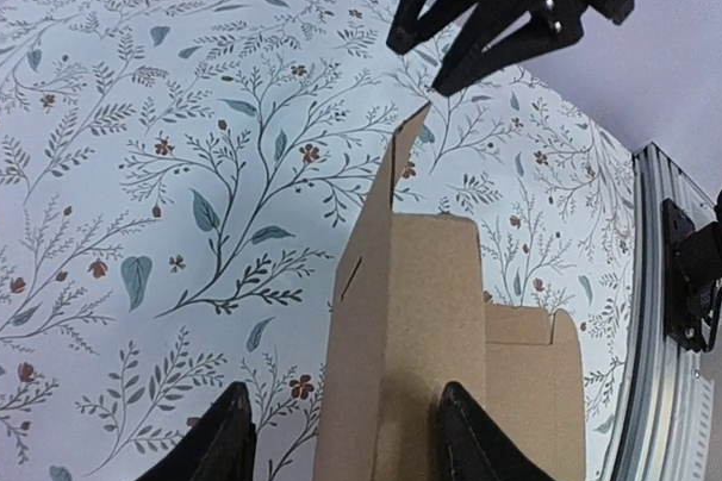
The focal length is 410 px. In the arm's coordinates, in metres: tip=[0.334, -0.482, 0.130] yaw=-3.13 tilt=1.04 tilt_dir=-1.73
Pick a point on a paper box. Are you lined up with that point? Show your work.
Paper box: at (408, 322)
Spot straight below the gripper: (279, 417)
Gap right in the image: about 0.016 m
Gap up in the image: about 0.022 m
Image right, in the arm's axes = (cos(yaw), sin(yaw)) = (cos(-3.13), sin(-3.13)) = (-1.000, -0.012)
Image up, in the arm's axes = (-sin(yaw), cos(yaw)) = (0.012, -1.000)
Move = gap right * image right + gap up * image up = 0.016 * (-1.000, -0.012) + 0.022 * (0.012, -1.000) = (-0.016, -0.022) m
Target = tip + move = (0.334, -0.482) + (-0.016, -0.022) = (0.318, -0.504) m
Distance to move = sqrt((-0.016)^2 + (-0.022)^2) = 0.027 m
Lined up (within 0.02 m)? 0.027 >= 0.02, so no
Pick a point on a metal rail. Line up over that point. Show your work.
Metal rail: at (649, 308)
Spot straight below the gripper: (279, 417)
Gap right in the image: about 0.364 m
Gap up in the image: about 0.077 m
Image right, in the arm's axes = (cos(yaw), sin(yaw)) = (cos(-3.13), sin(-3.13)) = (-1.000, -0.012)
Image up, in the arm's axes = (-sin(yaw), cos(yaw)) = (0.012, -1.000)
Move = gap right * image right + gap up * image up = 0.364 * (-1.000, -0.012) + 0.077 * (0.012, -1.000) = (-0.363, -0.081) m
Target = tip + move = (0.334, -0.482) + (-0.363, -0.081) = (-0.029, -0.563) m
Distance to move = sqrt((-0.363)^2 + (-0.081)^2) = 0.372 m
Lined up before the move (within 0.02 m)? 0.372 >= 0.02, so no
